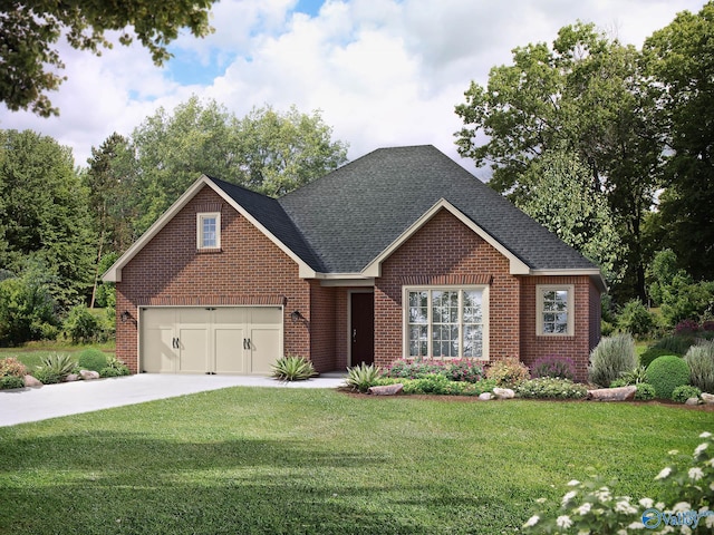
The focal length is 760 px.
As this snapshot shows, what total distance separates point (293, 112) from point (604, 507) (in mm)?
56955

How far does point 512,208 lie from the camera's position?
22.6 meters

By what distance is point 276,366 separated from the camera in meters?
21.9

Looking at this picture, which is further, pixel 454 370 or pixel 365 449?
pixel 454 370

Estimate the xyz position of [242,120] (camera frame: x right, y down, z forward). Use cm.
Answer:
(-900, -1155, 5975)

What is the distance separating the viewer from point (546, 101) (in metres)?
43.0

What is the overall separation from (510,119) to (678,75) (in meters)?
9.19

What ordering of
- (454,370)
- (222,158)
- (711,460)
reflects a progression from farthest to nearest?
(222,158), (454,370), (711,460)

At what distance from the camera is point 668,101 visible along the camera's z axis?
136ft

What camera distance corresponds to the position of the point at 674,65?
37219mm

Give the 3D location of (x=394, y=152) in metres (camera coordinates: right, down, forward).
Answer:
(1.34, -4.14, 27.20)

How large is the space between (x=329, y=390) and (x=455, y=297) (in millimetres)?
4600

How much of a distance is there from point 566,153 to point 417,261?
2271 cm

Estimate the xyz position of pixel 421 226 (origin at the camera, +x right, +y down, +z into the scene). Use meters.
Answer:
(1.76, -1.11, 20.78)

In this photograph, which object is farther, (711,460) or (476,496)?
(476,496)

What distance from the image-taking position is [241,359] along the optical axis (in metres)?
22.7

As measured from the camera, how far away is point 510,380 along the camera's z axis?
18406 mm

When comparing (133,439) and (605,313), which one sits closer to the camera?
(133,439)

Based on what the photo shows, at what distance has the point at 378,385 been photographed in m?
18.0

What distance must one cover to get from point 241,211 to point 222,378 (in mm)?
4949

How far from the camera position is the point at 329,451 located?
35.3 feet

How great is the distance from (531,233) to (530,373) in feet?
13.9

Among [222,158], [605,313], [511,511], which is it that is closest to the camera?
[511,511]
